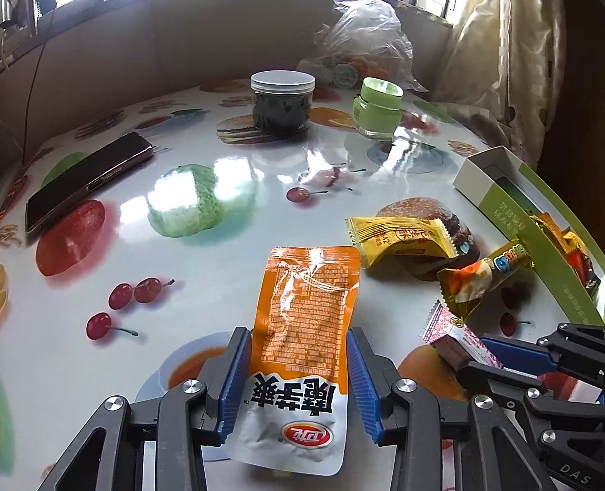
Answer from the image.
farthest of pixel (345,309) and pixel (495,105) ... pixel (495,105)
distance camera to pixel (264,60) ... 43.6 cm
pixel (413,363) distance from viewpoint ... 13.4 cm
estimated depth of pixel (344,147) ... 27.3 cm
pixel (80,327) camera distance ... 12.4 cm
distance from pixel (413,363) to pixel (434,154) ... 26.4 cm
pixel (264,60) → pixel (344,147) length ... 33.0 cm
